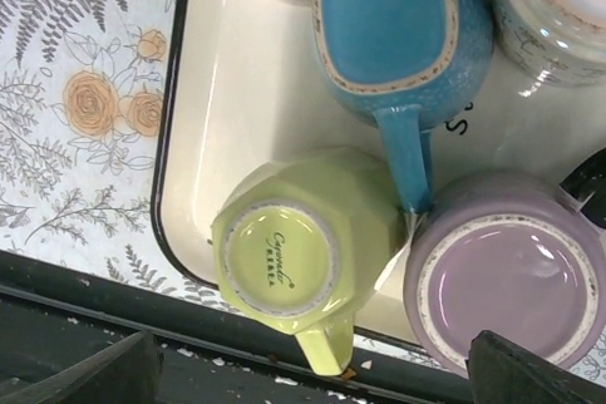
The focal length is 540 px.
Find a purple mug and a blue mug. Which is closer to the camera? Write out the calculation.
Purple mug: pixel (508, 270), depth ≈ 21.8 cm
Blue mug: pixel (402, 19), depth ≈ 18.6 cm
Compare the depths: 18.6 < 21.8
Answer: blue mug
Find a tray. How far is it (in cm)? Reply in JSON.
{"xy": [257, 113], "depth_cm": 31.2}
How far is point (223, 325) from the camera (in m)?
0.366
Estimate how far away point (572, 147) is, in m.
0.276
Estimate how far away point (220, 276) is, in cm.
22.2
